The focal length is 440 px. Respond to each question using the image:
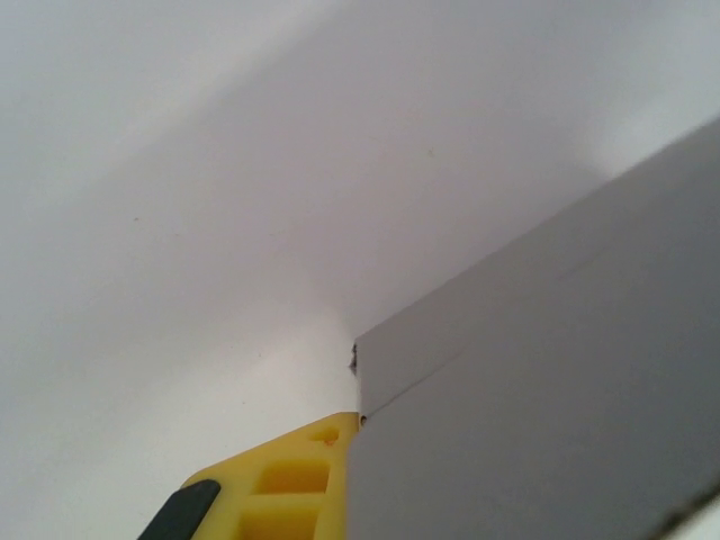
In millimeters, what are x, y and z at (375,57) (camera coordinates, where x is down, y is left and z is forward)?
(-113, -10, 233)

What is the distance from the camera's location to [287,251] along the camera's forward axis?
22.3 centimetres

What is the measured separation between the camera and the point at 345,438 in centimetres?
7.7

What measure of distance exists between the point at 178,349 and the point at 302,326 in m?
0.064

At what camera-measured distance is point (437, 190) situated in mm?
221

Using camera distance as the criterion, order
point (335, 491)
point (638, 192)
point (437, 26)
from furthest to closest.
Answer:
point (437, 26), point (638, 192), point (335, 491)

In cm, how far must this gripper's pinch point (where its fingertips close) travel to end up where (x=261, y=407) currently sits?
13.4

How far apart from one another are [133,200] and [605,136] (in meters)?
0.246

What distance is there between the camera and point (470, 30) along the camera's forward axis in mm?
231

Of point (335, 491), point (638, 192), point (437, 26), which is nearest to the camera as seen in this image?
point (335, 491)

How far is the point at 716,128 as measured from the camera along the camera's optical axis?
21.3 centimetres

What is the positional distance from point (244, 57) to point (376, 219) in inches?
4.60

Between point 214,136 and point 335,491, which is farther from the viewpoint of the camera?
point 214,136

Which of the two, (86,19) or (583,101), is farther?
(86,19)

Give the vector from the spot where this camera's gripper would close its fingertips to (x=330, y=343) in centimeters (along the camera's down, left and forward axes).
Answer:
(0.1, 1.5, 12.2)

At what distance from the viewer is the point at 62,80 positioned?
24.8cm

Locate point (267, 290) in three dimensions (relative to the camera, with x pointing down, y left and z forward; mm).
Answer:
(10, 45, 221)

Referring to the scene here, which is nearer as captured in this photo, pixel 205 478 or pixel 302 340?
pixel 205 478

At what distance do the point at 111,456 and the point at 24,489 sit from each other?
0.157 feet

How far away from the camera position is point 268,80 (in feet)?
0.777

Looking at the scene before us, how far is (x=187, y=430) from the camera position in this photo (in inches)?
8.49

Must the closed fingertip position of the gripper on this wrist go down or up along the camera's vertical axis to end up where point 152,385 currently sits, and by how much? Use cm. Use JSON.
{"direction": "down", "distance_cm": 2.3}

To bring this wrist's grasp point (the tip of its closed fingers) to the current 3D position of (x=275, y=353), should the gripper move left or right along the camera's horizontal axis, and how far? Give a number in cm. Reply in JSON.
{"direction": "left", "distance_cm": 4.2}

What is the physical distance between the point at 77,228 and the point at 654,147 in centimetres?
29.9

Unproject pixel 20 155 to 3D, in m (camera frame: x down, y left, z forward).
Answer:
(-0.064, 0.187, 0.244)

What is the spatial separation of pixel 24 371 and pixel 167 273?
0.297ft

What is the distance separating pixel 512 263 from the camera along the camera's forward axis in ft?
0.695
